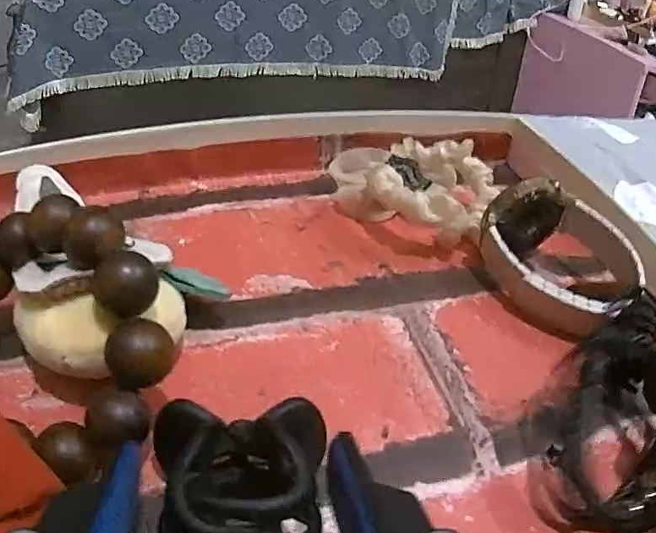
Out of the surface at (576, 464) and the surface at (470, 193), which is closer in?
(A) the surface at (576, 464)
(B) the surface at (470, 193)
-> (A)
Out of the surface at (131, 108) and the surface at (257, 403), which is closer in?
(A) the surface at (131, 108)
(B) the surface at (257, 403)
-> (B)
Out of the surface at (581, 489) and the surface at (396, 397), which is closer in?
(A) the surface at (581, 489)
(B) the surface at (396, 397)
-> (A)
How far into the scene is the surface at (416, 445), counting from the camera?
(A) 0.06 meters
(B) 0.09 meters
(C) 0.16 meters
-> (C)
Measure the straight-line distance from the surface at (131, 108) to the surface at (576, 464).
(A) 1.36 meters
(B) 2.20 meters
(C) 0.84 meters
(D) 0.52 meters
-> (A)
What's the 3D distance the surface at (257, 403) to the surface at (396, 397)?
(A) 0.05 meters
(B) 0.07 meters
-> (A)
